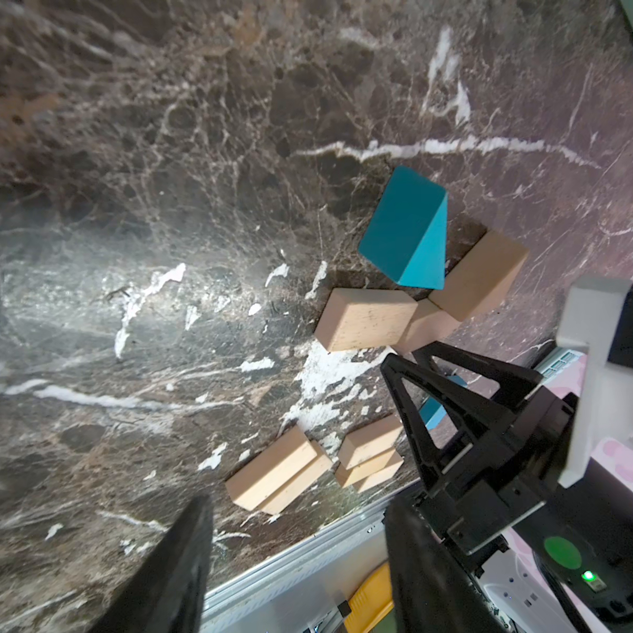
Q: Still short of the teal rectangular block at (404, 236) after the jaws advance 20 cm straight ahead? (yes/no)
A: no
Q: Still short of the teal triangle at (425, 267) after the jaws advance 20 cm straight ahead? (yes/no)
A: no
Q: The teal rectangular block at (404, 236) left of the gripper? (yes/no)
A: no
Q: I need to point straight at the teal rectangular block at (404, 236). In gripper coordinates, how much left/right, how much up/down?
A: Move 4.5 cm right and 4.8 cm up.
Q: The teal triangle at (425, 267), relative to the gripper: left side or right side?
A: Confirmed: right.
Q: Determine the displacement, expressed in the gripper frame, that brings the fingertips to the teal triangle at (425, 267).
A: The gripper should go 5.6 cm right, 3.5 cm up and 8.9 cm forward.
